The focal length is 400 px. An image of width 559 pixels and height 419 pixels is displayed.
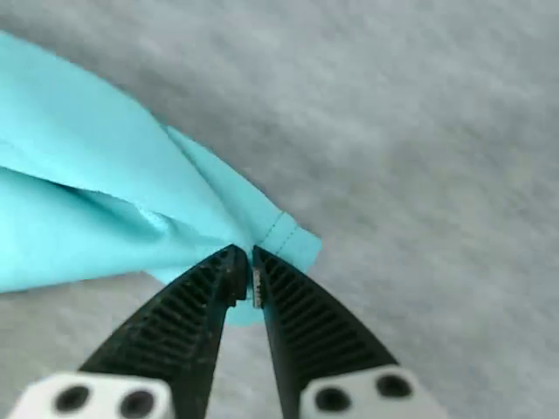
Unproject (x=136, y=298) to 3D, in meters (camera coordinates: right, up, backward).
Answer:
(-0.068, -0.046, -0.196)

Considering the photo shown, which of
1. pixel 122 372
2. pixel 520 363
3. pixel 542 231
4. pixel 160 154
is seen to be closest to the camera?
pixel 122 372

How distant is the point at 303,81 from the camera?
0.500 ft

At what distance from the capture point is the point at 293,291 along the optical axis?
11.4cm

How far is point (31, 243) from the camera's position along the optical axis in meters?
0.150

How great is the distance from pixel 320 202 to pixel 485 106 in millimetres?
74

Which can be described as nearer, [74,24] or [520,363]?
[74,24]

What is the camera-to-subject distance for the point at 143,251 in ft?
0.501

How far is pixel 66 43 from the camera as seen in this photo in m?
0.150

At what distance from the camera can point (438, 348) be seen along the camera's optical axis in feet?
0.664

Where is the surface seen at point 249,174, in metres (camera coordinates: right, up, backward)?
(-0.011, 0.013, -0.167)

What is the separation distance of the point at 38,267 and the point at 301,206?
0.108m

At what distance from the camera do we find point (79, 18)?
0.481 feet

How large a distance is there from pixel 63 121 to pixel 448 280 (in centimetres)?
17.2

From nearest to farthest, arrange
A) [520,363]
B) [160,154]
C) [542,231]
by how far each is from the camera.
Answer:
[160,154] < [542,231] < [520,363]

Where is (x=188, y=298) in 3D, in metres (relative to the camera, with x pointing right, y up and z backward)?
(-0.023, -0.025, -0.106)

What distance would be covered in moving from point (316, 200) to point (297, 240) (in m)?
0.020

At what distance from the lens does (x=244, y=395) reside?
21.9 centimetres

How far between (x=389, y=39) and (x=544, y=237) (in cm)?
11.3

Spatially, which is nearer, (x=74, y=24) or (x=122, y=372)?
(x=122, y=372)

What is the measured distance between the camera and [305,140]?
0.162 meters

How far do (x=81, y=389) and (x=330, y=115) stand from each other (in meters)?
0.123

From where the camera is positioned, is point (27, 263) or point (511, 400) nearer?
point (27, 263)
